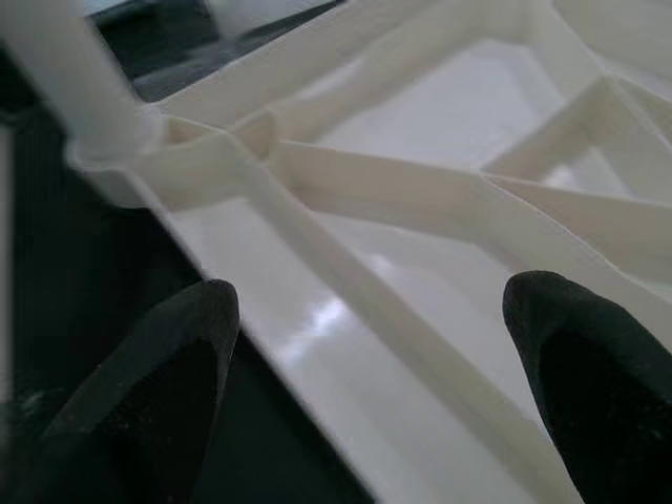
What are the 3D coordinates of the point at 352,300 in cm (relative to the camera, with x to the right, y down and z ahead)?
(0.7, 2.4, 19.5)

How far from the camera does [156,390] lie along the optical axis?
6.3 cm

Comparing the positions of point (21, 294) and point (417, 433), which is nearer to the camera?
point (417, 433)

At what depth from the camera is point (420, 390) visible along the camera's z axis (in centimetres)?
16.6

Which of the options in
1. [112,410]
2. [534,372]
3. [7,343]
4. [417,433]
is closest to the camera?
[112,410]

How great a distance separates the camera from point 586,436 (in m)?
0.069

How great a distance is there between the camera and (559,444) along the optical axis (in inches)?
3.07

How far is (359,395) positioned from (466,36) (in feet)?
0.882

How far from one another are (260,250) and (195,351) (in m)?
0.145

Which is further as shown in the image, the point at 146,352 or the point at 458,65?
the point at 458,65

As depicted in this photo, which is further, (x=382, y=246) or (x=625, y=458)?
(x=382, y=246)

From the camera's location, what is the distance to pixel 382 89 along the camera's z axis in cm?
27.9

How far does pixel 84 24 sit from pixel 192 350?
7.96 inches

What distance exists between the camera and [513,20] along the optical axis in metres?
0.309

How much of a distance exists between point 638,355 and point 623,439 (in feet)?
0.041

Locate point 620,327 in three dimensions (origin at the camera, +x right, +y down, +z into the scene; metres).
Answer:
(0.045, 0.013, 0.067)

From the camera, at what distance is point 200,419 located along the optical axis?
0.250ft

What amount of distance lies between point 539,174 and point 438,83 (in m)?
0.097

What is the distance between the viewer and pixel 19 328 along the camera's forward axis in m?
0.223

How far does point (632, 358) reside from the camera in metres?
0.061

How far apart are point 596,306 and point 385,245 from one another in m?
0.141

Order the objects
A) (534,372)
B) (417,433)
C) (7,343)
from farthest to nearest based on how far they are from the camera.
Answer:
(7,343)
(417,433)
(534,372)

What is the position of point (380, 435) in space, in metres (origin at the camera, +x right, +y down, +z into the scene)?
(0.017, 0.070, 0.158)
